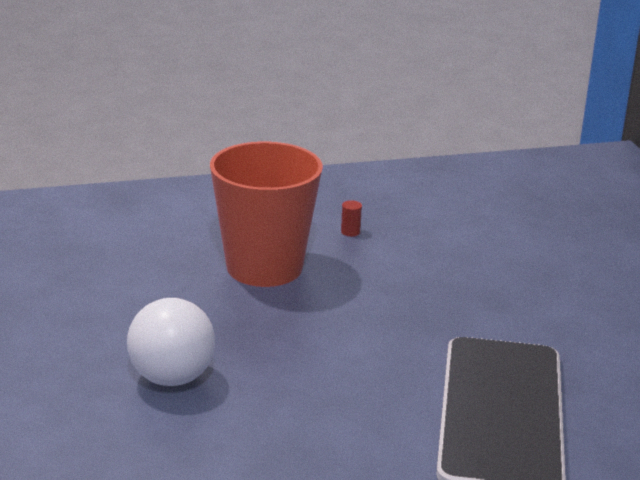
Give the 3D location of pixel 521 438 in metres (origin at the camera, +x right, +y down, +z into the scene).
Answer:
(0.124, 0.122, 0.779)

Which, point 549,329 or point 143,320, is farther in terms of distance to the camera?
point 549,329

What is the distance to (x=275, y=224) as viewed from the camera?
910 mm

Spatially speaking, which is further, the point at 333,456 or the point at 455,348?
the point at 455,348

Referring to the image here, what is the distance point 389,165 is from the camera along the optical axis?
1138mm

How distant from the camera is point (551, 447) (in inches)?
30.38

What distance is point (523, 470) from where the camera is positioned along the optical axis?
0.751 meters

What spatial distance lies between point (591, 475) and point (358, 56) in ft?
9.833

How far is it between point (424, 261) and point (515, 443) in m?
0.241

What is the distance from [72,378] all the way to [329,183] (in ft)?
1.143

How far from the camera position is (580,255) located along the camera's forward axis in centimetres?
100.3

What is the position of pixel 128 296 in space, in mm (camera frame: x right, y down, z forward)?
(-139, 41, 924)

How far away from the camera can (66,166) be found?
9.734 ft

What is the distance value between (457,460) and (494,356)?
4.67 inches

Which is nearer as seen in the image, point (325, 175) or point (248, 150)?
point (248, 150)

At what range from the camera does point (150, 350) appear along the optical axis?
0.796m

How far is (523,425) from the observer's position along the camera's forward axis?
31.11 inches
